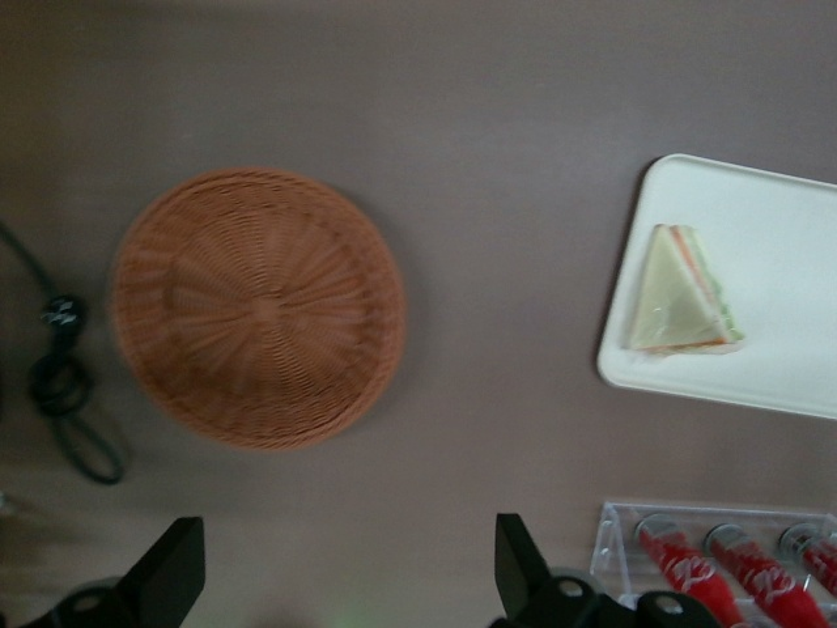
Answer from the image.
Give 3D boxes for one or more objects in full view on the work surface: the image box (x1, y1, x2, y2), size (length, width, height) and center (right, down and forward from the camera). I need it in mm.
1. round wicker basket: [112, 169, 405, 449], [286, 277, 58], [-162, -5, 538] mm

